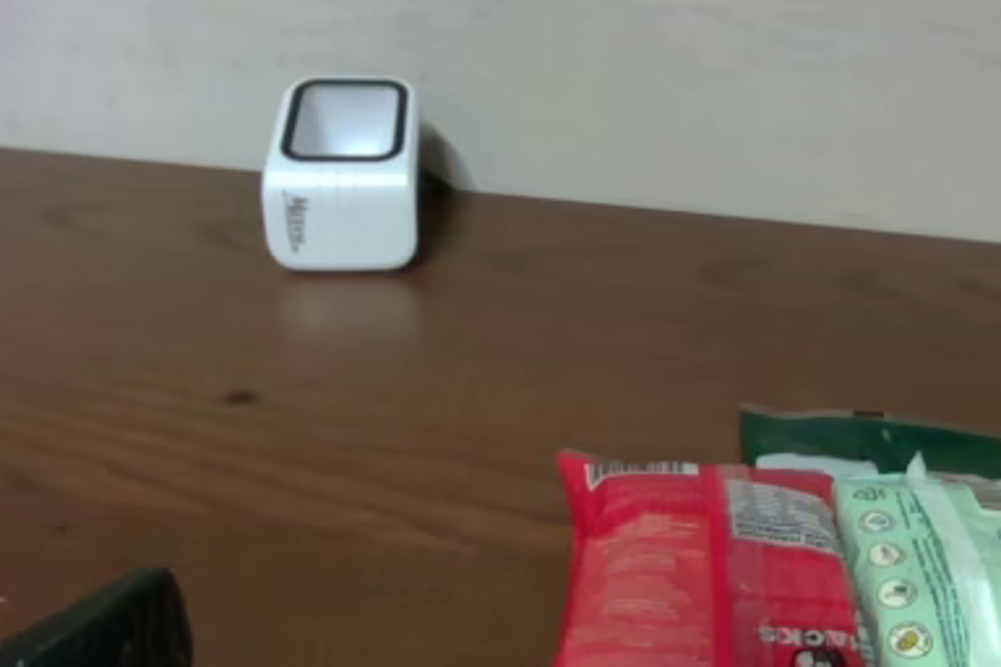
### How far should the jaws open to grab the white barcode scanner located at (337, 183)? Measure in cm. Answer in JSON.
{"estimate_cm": 8.6}

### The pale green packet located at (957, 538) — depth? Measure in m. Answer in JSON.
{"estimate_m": 0.293}

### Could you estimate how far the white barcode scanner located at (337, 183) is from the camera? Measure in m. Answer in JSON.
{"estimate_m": 0.479}

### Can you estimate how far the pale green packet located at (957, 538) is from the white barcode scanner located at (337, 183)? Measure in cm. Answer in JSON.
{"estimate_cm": 36.5}

